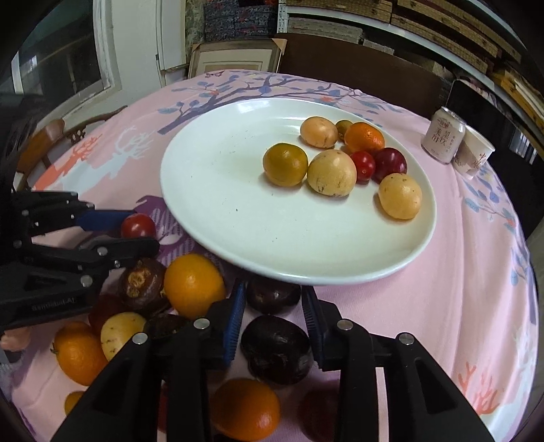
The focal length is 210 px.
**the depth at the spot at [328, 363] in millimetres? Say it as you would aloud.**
Sixty-three millimetres.

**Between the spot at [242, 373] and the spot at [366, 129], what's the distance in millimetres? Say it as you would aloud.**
Two hundred forty-five millimetres.

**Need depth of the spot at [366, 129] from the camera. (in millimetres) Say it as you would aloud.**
One hundred ninety-one millimetres.

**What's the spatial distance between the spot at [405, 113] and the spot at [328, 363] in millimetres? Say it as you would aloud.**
Five hundred forty-two millimetres.

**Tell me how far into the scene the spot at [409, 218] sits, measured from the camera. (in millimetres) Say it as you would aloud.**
One hundred fifty-two millimetres.

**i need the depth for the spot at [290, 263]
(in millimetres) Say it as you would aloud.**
One hundred twenty-nine millimetres.

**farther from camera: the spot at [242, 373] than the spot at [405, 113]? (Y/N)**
N.

